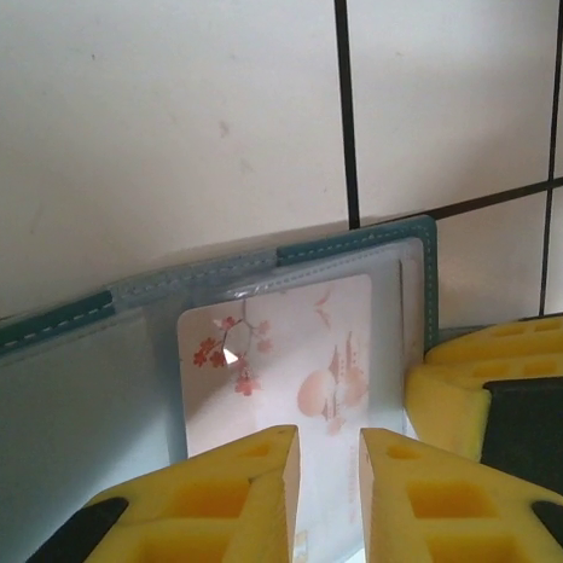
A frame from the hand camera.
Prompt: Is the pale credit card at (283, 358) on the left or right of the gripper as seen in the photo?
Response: That's left.

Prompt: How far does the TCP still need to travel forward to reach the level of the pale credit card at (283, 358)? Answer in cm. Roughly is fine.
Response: Around 3 centimetres to go.

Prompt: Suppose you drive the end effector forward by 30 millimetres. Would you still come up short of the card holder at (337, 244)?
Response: Yep.

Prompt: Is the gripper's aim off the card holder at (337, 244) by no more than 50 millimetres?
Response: Yep.

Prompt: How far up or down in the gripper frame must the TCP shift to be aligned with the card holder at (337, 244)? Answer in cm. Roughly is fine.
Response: It's 2 centimetres up.

